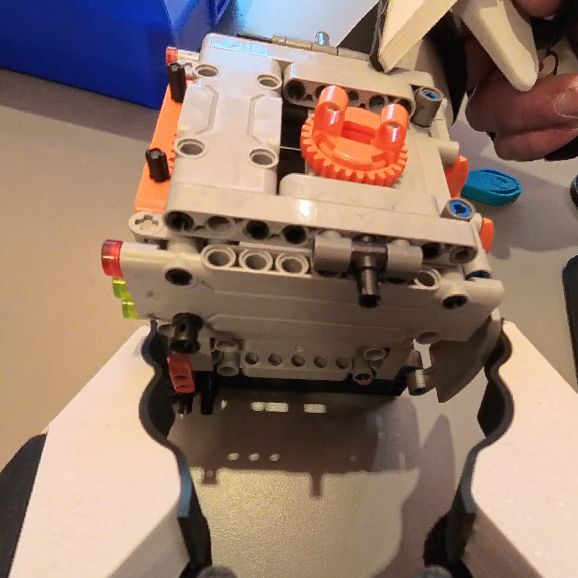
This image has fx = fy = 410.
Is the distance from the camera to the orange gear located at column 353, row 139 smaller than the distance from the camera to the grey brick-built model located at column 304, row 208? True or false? false
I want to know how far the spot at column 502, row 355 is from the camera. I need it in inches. 4.1 in
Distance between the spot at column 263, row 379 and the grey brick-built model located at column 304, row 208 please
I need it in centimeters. 8.8 cm
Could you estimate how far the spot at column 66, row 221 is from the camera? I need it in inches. 8.8 in
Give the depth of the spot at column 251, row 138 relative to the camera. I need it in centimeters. 10.8 cm
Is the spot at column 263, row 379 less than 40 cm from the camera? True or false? true
